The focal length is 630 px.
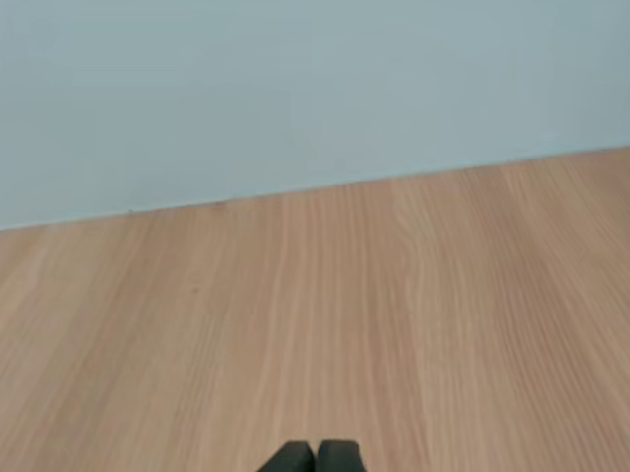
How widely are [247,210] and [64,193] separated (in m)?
0.140

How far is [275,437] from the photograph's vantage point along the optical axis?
280 mm

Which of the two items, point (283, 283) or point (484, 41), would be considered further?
point (484, 41)

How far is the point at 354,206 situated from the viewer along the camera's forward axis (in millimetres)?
453

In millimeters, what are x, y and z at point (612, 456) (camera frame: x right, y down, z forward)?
(120, 89, 235)

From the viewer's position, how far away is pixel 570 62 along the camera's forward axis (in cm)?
43.8

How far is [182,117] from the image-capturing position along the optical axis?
466mm

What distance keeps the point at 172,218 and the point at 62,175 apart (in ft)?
0.284

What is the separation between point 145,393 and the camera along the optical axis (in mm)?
322

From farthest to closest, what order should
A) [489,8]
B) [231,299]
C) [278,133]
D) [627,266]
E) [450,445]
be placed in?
[278,133], [489,8], [231,299], [627,266], [450,445]

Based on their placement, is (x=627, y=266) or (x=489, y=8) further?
(x=489, y=8)

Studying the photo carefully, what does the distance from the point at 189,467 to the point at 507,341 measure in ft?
0.532

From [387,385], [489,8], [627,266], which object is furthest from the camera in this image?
[489,8]

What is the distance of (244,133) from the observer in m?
0.471

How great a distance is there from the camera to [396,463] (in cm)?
25.4

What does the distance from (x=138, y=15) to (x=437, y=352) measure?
0.290 meters

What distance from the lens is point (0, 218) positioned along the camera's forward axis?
51.3 centimetres

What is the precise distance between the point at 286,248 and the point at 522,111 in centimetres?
20.1

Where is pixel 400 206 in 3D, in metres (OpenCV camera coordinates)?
(0.060, -0.020, 0.442)

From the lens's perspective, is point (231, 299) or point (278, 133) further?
point (278, 133)

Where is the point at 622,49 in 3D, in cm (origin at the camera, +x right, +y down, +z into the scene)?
(21.6, -13.2, 43.2)

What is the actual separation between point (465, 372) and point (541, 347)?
4.1 centimetres

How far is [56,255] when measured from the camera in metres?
0.467
